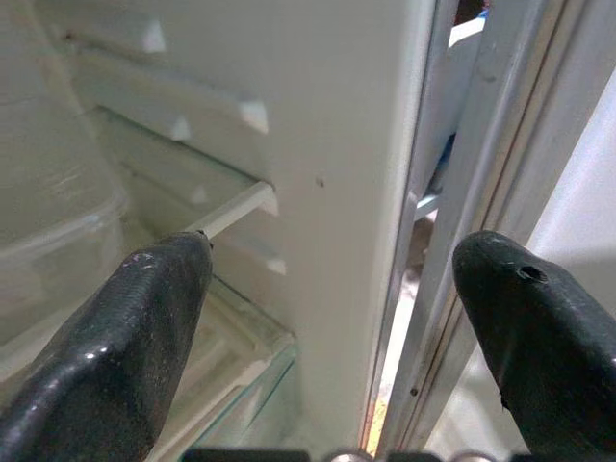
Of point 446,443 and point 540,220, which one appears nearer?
point 540,220

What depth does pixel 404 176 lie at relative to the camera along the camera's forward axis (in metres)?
0.181

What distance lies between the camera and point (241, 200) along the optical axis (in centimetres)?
24.0

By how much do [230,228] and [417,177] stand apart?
6.73 inches

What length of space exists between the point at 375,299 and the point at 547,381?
184mm

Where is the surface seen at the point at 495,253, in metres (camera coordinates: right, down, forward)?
(0.040, 0.005, 0.085)

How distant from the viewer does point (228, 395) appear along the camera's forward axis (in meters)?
0.328

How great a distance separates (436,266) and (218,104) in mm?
150

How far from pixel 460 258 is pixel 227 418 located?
0.308m

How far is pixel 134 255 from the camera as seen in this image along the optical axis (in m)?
0.077

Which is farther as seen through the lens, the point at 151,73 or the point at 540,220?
the point at 151,73

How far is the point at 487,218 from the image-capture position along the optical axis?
177 millimetres

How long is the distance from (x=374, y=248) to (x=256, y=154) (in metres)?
0.088

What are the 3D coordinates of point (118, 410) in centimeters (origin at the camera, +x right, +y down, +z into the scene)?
(-2.9, 2.7, 6.0)

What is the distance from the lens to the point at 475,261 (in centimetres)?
9.0

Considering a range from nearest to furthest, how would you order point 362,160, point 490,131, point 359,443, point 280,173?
point 490,131
point 362,160
point 280,173
point 359,443

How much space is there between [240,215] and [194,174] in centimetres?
7.8

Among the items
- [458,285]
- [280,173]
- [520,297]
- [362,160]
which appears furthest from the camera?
[280,173]

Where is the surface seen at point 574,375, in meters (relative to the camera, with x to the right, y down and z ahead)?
(0.041, 0.022, 0.060)

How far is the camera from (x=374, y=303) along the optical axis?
0.829ft

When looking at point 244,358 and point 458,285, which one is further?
point 244,358

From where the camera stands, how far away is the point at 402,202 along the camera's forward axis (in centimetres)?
19.1

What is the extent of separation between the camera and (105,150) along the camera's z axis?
36.7 centimetres
